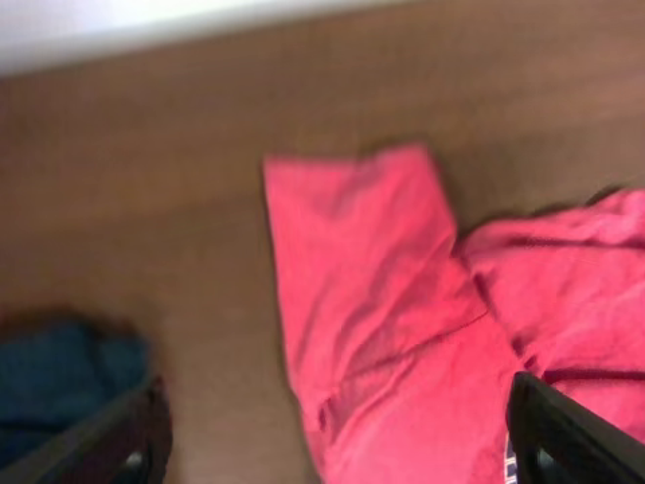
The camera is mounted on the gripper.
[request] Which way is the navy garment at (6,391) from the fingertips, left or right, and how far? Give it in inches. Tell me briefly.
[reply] Taken left-right from the claw, the navy garment at (6,391) is located 9.3 in left.
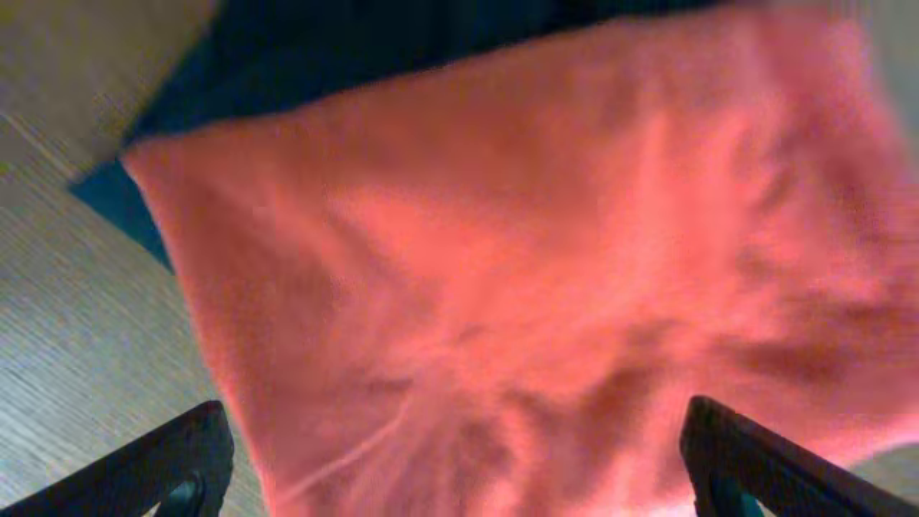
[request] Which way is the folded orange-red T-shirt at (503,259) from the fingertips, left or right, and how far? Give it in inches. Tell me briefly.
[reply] Taken left-right from the claw, the folded orange-red T-shirt at (503,259) is located 0.8 in right.
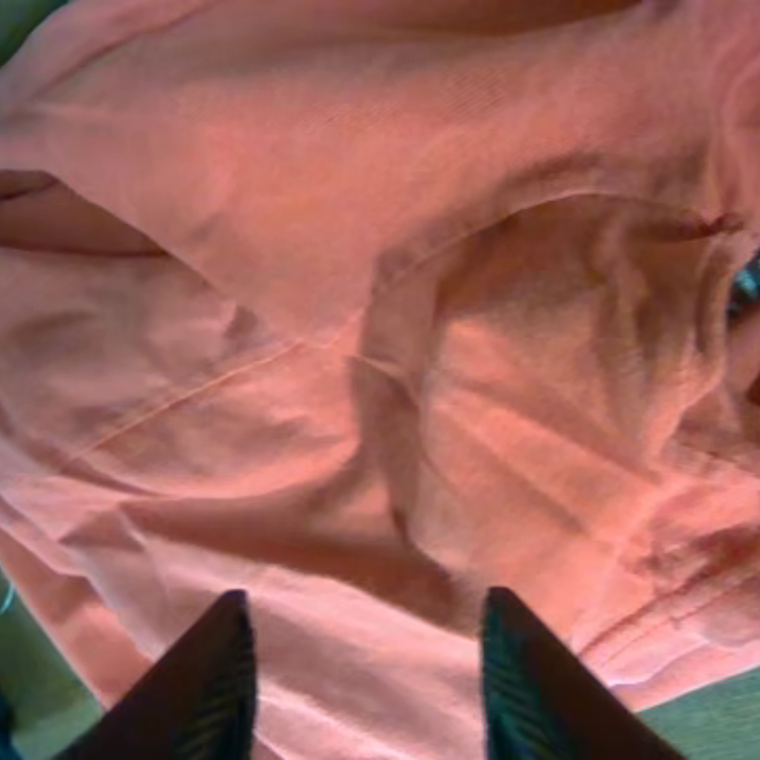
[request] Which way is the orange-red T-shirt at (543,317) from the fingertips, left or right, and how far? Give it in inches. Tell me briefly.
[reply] Taken left-right from the claw, the orange-red T-shirt at (543,317) is located 1.5 in right.
